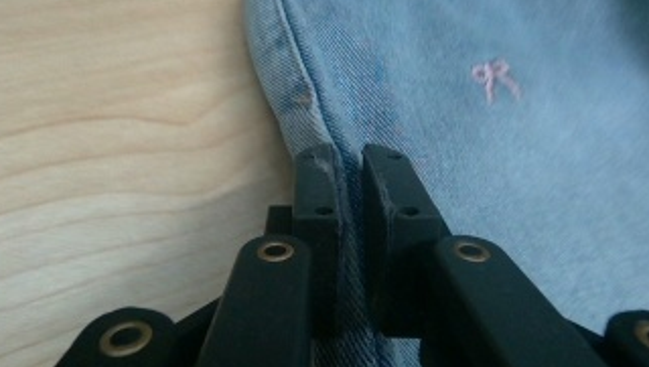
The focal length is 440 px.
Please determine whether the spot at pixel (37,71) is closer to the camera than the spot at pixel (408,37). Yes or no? Yes
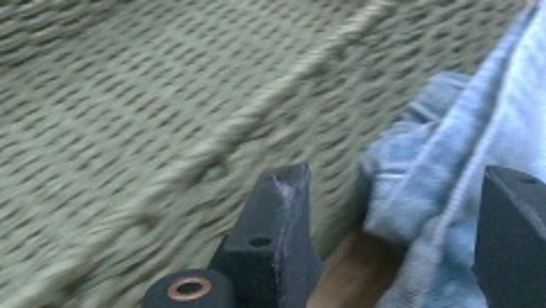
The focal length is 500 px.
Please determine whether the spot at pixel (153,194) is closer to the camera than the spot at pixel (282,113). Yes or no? Yes
